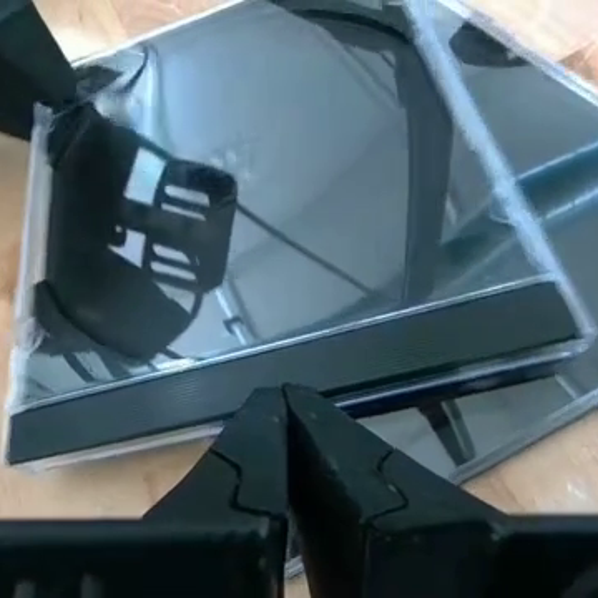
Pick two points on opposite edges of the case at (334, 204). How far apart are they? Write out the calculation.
Real size ≈ 14.9 cm
Endpoints: (24, 252), (513, 177)
Size in the image = √((513 − 24)² + (252 − 177)²) = 495 px
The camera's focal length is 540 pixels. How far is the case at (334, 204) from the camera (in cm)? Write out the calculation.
Depth = focal length × real size / size in the image = 540 × 14.9 / 495 = 16.3 cm
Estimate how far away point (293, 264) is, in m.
0.15
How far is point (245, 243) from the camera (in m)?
0.16
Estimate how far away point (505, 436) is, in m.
0.11
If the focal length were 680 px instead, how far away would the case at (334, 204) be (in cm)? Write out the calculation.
Depth = focal length × real size / size in the image = 680 × 14.9 / 495 = 20.5 cm
